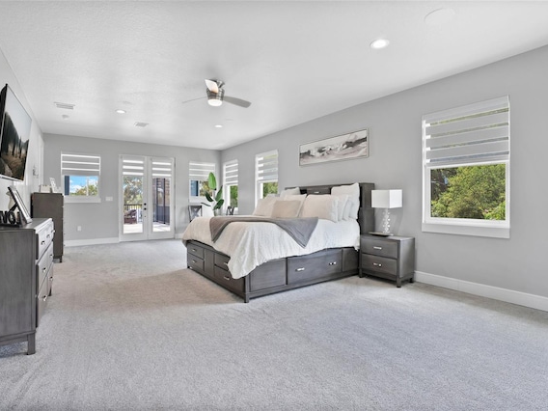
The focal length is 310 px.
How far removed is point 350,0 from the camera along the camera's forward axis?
2.38 meters

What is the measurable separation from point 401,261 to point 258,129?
421 cm

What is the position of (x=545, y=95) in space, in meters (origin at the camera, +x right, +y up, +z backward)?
(2.75, 1.11, -3.05)

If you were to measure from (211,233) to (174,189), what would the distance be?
17.2 ft

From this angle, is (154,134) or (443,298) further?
(154,134)

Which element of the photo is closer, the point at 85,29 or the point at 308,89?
the point at 85,29

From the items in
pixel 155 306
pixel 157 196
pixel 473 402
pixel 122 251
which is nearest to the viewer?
pixel 473 402

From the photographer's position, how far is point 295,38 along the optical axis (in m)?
2.94

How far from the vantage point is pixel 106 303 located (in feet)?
11.0

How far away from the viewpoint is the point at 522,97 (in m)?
3.22

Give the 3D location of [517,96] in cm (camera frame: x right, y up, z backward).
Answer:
(263, 117, -326)

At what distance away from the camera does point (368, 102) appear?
191 inches

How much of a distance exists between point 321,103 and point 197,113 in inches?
88.2

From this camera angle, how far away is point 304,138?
6169mm

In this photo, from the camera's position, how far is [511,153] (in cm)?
331

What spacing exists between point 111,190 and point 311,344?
7311 mm

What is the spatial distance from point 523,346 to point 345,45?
304 centimetres

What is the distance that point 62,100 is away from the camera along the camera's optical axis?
485cm

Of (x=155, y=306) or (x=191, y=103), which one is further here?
(x=191, y=103)

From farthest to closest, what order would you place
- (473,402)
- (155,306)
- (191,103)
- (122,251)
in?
(122,251)
(191,103)
(155,306)
(473,402)

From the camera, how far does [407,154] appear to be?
4.32 metres

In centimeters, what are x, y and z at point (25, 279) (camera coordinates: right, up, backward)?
(-175, -52, -220)

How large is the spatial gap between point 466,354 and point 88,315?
3.31 metres
